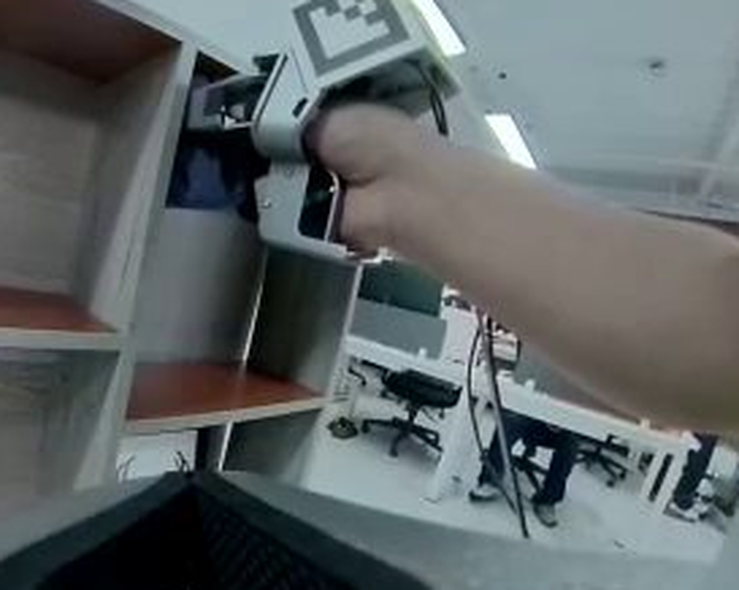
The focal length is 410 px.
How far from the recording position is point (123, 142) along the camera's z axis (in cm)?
25.4

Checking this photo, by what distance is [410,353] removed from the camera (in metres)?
2.65

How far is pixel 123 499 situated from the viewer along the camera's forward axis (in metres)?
0.08

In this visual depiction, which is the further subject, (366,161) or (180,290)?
(180,290)

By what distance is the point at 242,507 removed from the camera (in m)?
0.09

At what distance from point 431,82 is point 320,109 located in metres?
0.06

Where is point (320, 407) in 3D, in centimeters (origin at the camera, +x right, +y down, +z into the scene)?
(-4.9, 12.4, 45.0)

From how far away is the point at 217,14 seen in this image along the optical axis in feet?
1.28

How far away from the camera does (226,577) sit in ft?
0.28

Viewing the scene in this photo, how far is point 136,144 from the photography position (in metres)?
0.24

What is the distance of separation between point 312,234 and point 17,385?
29.9 centimetres

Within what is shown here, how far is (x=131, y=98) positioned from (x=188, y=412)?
257mm

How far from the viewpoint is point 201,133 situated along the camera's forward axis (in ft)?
0.79

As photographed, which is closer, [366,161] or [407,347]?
[366,161]

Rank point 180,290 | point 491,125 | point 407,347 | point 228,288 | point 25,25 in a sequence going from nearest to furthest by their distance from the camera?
1. point 25,25
2. point 180,290
3. point 228,288
4. point 407,347
5. point 491,125

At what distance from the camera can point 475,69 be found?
10.596 ft

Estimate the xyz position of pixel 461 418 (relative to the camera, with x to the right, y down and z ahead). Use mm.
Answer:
(568, 724, 2554)

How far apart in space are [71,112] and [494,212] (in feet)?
1.09

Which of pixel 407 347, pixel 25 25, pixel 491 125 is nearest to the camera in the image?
pixel 25 25

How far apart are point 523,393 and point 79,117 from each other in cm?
226.1

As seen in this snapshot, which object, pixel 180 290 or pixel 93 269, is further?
pixel 180 290

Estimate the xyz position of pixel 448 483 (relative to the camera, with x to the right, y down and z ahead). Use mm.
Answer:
(535, 1153, 2593)

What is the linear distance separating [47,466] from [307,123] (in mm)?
372
